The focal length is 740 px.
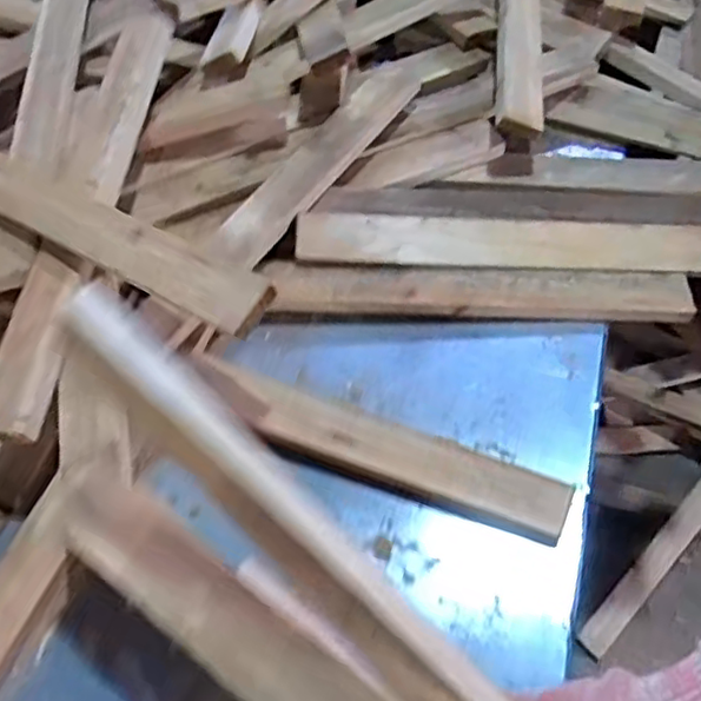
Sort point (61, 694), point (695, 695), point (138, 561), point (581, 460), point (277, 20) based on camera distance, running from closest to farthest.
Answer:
point (695, 695), point (138, 561), point (61, 694), point (581, 460), point (277, 20)

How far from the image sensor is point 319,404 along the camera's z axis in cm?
67.5

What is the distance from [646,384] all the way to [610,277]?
2.614 ft

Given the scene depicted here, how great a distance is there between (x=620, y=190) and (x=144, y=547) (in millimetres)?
635

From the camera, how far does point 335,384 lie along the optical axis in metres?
0.73

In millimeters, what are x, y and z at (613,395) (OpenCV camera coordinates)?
(557, 95, 1528)

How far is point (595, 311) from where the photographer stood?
0.74 meters

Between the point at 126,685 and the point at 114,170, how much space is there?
47.0 cm

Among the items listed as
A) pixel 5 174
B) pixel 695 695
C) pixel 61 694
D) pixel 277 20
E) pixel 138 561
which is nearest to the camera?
pixel 695 695

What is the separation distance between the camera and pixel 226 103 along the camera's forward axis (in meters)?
0.81

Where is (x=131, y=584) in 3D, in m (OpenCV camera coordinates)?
(-0.136, 0.147, 0.480)

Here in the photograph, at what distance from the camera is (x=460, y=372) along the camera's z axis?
0.72 m

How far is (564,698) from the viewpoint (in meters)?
0.40

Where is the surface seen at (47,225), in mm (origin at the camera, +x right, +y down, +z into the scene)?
(-272, -114, 685)

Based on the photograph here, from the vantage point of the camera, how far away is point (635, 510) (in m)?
1.40

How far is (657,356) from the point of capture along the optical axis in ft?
5.01

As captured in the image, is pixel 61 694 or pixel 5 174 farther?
pixel 5 174

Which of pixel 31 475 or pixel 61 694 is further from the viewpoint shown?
pixel 31 475

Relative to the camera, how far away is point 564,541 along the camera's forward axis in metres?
0.60

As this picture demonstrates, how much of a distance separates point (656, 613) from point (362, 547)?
0.91m

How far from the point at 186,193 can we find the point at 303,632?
1.745ft

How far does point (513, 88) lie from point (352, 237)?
0.29m
